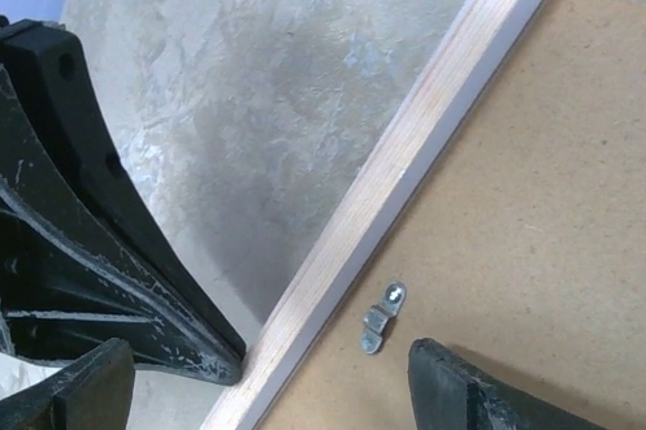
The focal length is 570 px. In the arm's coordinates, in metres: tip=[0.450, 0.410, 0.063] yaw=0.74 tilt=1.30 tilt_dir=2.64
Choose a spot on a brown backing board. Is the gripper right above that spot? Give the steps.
Brown backing board: pixel (601, 247)
Going straight down, the gripper lands at: (356, 360)
Offset right in the image ≈ 0.071 m
Offset up in the image ≈ 0.017 m
Image right, in the arm's axes = (cos(yaw), sin(yaw)) = (cos(0.74), sin(0.74)) = (0.738, 0.674)
Image up, in the arm's axes = (-sin(yaw), cos(yaw)) = (-0.674, 0.738)
Move = offset right * image right + offset up * image up = 0.071 * (0.738, 0.674) + 0.017 * (-0.674, 0.738) = (0.041, 0.060) m
New position = tip + move = (0.450, 0.410) + (0.041, 0.060) = (0.491, 0.470) m
Distance to move = sqrt(0.041^2 + 0.060^2) = 0.073 m
Lined up (within 0.02 m)? 0.073 >= 0.02, so no
